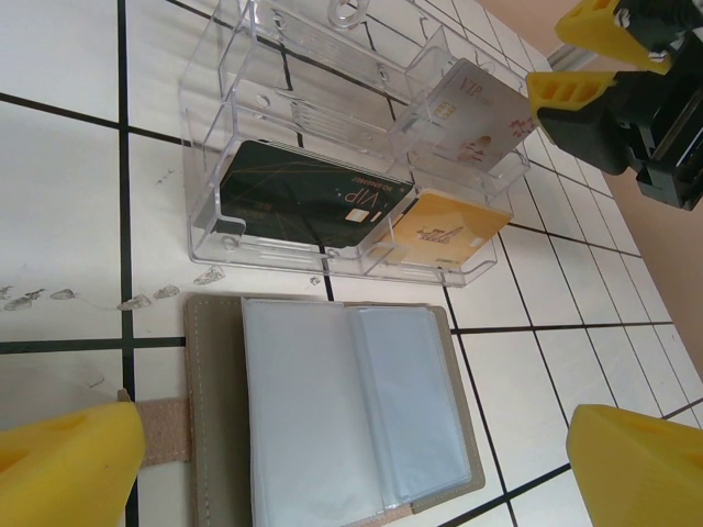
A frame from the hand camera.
quick check: the gold card at pixel (445, 233) or the credit cards at pixel (363, 202) closer to cam?
credit cards
What's the depth to the card holder at pixel (331, 417)? (in cm)
18.9
what depth is the black card at pixel (298, 202) at
(in cm)
20.0
How far from the camera would you say the surface at (292, 346) is? (in cm)
19.1
How long would a straight line from the gold card at pixel (445, 233) to the card holder at pixel (331, 417) be? (in cm)
13.3
